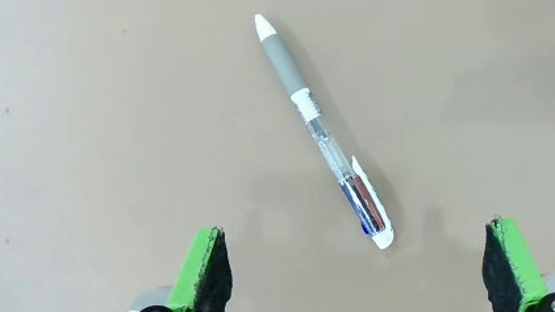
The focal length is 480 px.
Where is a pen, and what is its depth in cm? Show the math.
Location: (321, 130)
Edge pixels: (260, 15), (389, 246)
Span in pixels = √((389 - 260)² + (246 - 15)²) = 265 px
True span ≈ 13.9 cm
Distance = focal length · true span / span in pixels = 480 · 13.9 / 265 = 25.2 cm
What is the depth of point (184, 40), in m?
0.266
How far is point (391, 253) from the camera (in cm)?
23.7
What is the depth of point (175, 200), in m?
0.257
